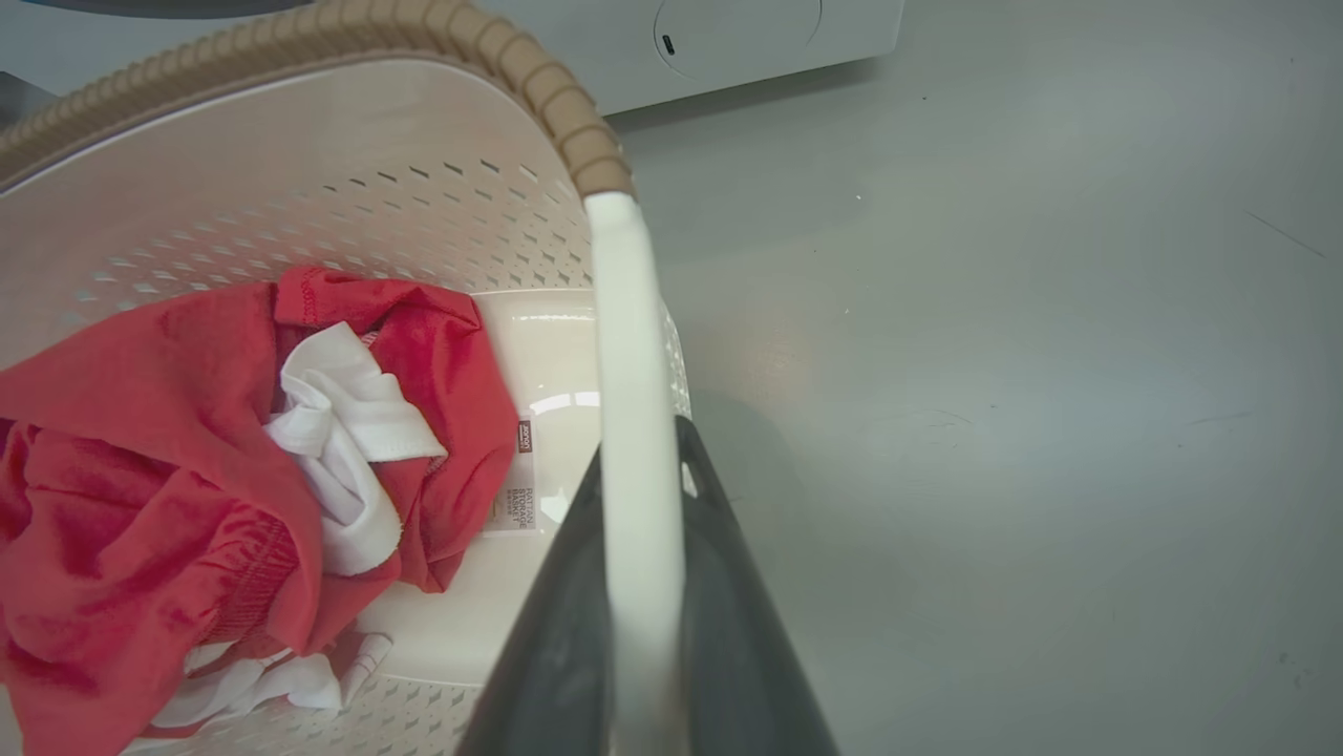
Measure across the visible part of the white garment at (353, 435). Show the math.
Real size ≈ 8.7 cm
Opposite edges: (312, 335), (398, 542)
Size in pixels = √((398 − 312)² + (542 − 335)²) = 224 px
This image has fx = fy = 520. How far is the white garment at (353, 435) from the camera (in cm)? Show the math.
Depth = focal length × real size ÷ size in pixels = 520 × 8.7 ÷ 224 = 20.2 cm
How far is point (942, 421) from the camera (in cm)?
33.7
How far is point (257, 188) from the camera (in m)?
0.16
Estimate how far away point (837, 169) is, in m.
0.38
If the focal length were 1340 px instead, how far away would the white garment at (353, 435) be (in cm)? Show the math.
Depth = focal length × real size ÷ size in pixels = 1340 × 8.7 ÷ 224 = 52.0 cm
